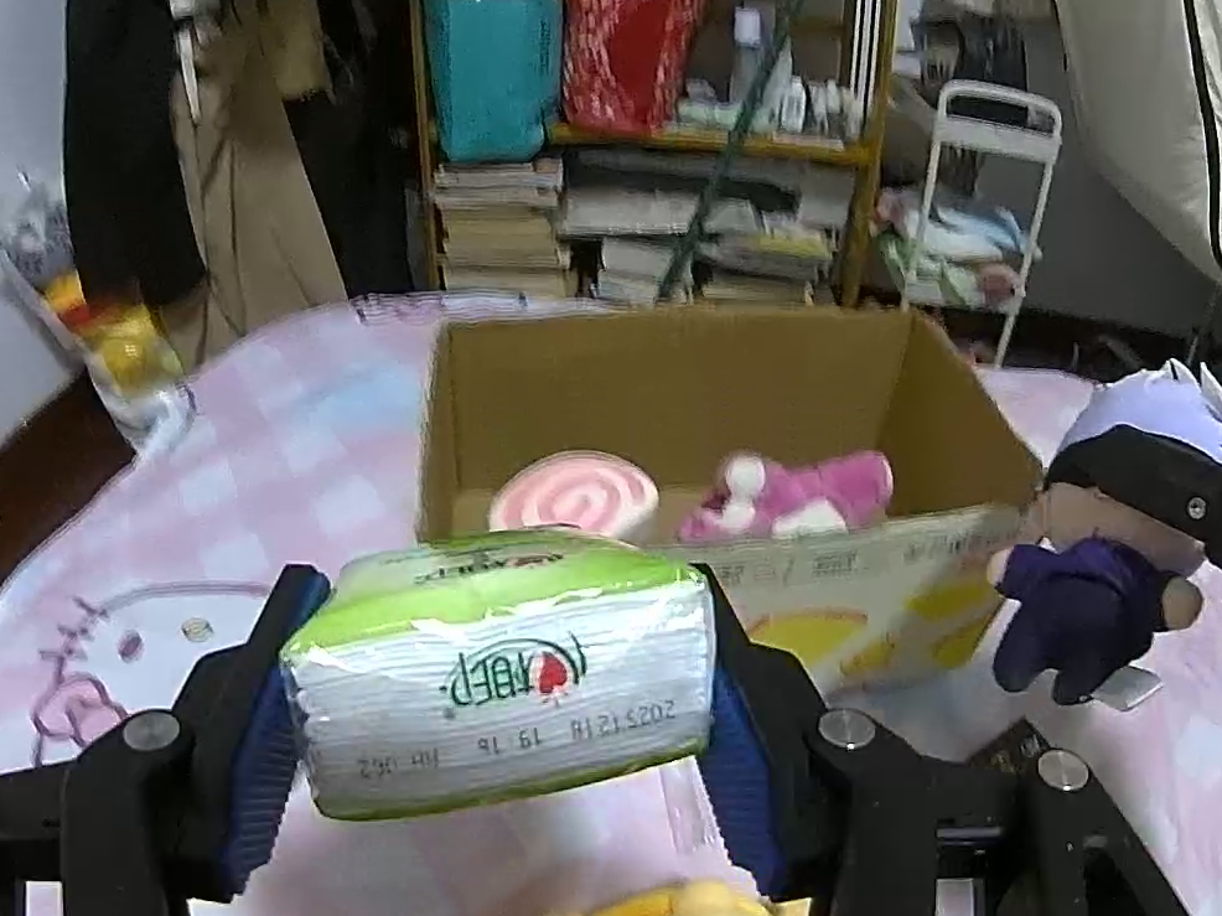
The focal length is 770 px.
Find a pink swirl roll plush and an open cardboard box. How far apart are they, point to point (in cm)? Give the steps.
Pink swirl roll plush: pixel (571, 502), depth ≈ 31.8 cm
Open cardboard box: pixel (956, 384), depth ≈ 31.3 cm
Offset across the image ≈ 19.0 cm
Depth offset = 31.8 − 31.3 = 0.5 cm
Total distance = √(offset across the image² + depth offset²) = √(19.0² + 0.5²) = 19.0 cm
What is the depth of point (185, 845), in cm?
6.1
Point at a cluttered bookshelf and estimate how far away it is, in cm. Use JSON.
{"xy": [658, 99], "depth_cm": 103.3}
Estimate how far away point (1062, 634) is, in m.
0.145
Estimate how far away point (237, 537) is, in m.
0.401
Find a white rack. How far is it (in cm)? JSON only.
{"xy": [993, 198], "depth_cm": 107.4}
